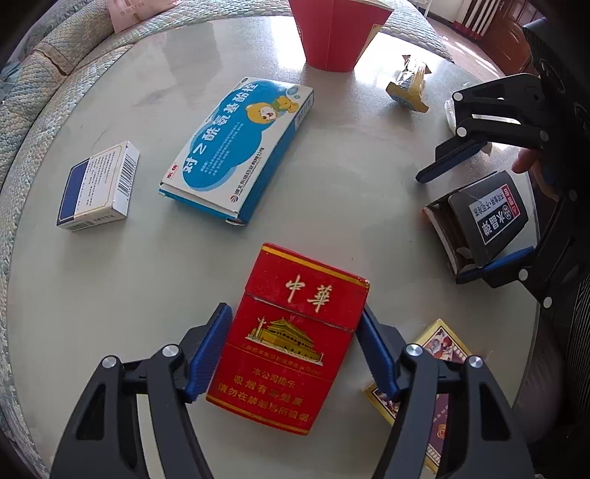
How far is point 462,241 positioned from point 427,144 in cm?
9.2

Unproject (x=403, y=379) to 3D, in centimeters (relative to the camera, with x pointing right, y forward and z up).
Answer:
(3.9, 6.1, -4.5)

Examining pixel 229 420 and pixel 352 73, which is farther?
pixel 352 73

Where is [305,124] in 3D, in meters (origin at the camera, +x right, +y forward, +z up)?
(0.010, 0.152, 0.092)

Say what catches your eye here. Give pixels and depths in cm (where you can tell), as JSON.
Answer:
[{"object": "sofa", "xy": [55, 77]}, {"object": "red cigarette pack", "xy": [291, 331], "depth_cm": 9.8}, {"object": "pale table", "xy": [110, 294], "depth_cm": 12.4}, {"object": "red paper cup", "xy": [339, 29]}, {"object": "yellow wrapper", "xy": [407, 88], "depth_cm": 13.9}]

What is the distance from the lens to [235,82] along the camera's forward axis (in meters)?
0.167

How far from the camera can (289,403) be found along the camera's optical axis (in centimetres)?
8.8

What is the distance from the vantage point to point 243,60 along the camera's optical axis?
0.177 metres

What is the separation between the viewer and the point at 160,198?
0.140 metres

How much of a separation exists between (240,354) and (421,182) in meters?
0.157

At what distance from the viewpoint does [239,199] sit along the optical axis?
118 millimetres

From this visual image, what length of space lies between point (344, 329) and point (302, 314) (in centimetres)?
2.1

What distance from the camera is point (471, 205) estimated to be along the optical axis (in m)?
0.109

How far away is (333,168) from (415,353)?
120 mm

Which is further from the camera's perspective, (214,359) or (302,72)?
(302,72)

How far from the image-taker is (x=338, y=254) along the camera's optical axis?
0.428 feet

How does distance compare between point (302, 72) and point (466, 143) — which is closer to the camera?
point (466, 143)

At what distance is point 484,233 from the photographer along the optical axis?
0.347 feet
